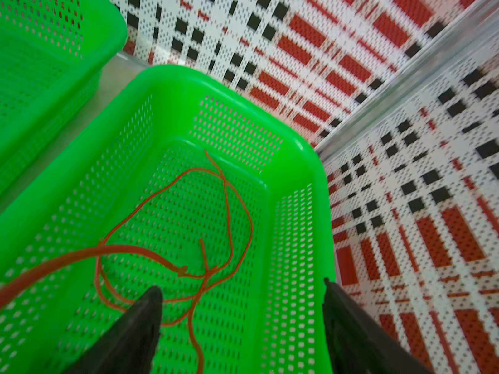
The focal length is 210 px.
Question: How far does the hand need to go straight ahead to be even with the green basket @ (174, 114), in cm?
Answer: 24.4 centimeters

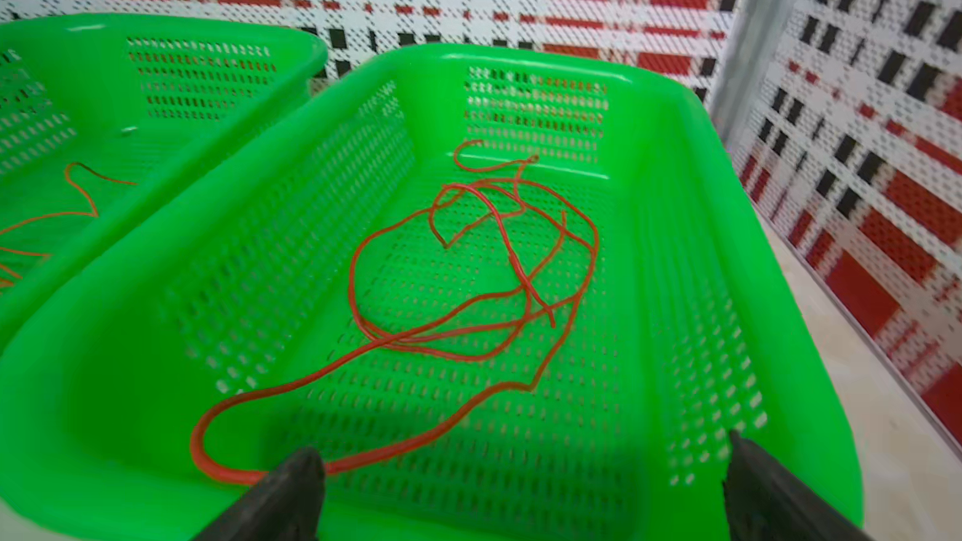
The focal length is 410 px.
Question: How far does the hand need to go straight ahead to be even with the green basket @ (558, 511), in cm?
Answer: 5.3 centimeters

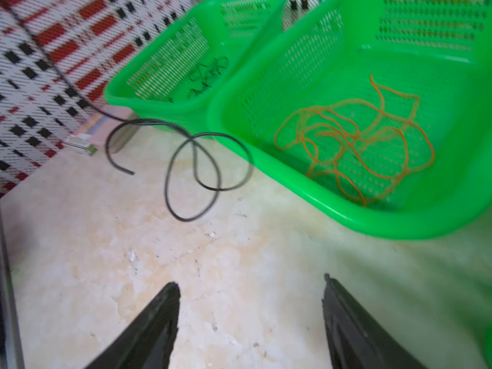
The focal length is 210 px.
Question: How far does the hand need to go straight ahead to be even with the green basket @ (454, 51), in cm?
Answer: 29.0 centimeters

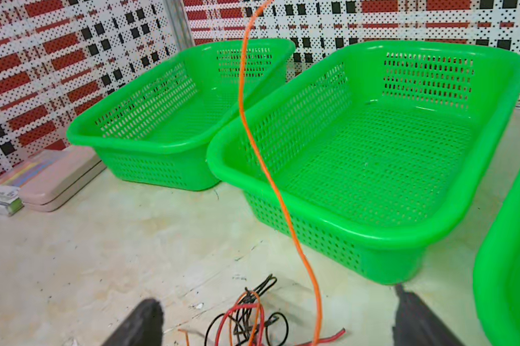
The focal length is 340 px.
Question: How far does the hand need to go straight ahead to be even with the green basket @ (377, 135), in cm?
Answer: 39.0 centimeters

